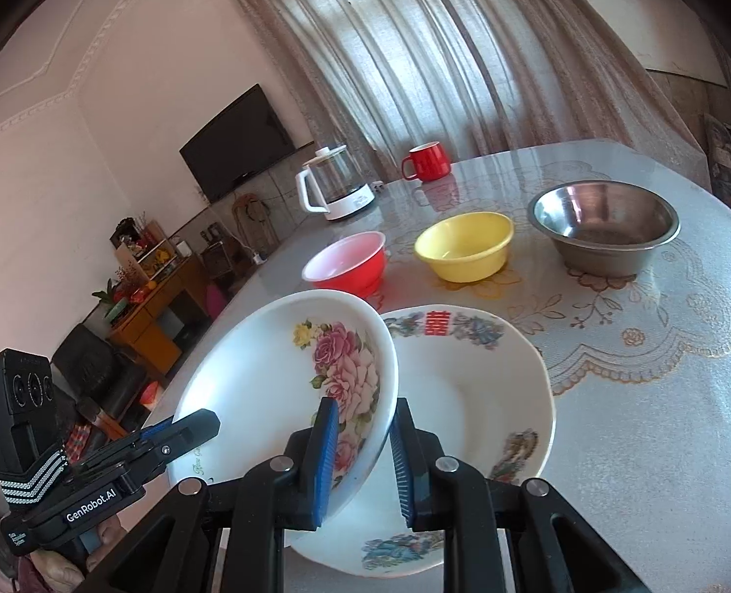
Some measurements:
> Where in the image do you see the yellow plastic bowl, and how far from the camera (in metres)? (Use 'null' if it's out of view.)
<465, 246>, 0.36 m
> camera to the point at <193, 326> distance pls
[metres]
Around 2.81 m.
